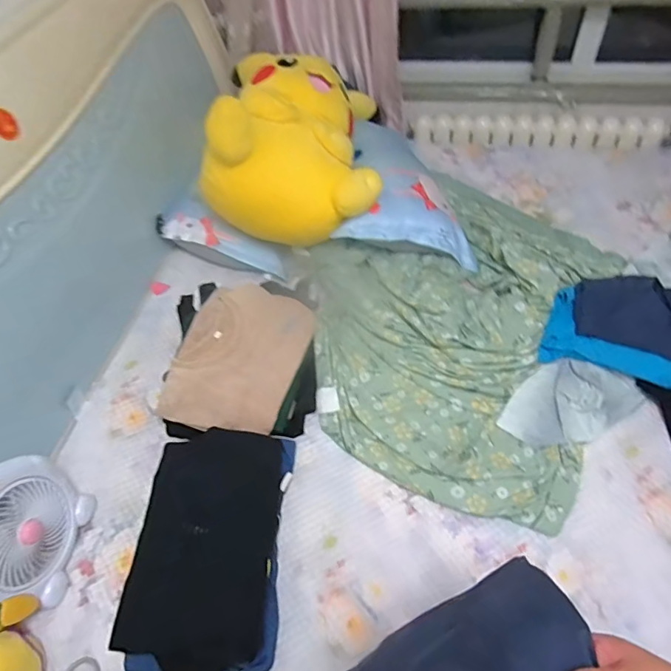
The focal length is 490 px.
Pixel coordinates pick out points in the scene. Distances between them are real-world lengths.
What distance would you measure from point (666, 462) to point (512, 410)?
319 mm

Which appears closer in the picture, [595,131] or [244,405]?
[244,405]

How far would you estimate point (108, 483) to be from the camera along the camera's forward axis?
1.089 meters

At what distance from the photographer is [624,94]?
6.101ft

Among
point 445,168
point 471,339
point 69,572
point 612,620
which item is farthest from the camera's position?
point 445,168

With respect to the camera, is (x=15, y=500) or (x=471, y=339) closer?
(x=15, y=500)

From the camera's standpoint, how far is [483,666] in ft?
1.388

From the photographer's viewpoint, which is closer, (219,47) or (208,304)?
(208,304)

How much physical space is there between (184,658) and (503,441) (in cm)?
74.0

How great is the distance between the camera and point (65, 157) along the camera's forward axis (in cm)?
112.8

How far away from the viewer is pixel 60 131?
3.738 ft

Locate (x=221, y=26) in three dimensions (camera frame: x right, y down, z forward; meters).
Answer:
(-0.412, -1.117, 1.784)

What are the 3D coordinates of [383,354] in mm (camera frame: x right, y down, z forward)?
(121, 47, 1232)

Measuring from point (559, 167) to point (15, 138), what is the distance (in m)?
1.599

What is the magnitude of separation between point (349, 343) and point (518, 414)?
0.441 metres

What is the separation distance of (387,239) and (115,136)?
75.6 cm

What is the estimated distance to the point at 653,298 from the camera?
115.8 centimetres

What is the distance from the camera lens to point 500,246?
1.348 meters

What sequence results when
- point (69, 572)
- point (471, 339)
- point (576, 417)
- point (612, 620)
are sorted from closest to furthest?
point (612, 620) → point (69, 572) → point (576, 417) → point (471, 339)

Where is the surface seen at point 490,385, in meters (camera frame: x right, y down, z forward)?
(0.358, 0.115, 1.141)

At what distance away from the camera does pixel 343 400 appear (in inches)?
45.75

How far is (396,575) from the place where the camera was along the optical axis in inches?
37.22

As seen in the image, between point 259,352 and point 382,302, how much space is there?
0.354m
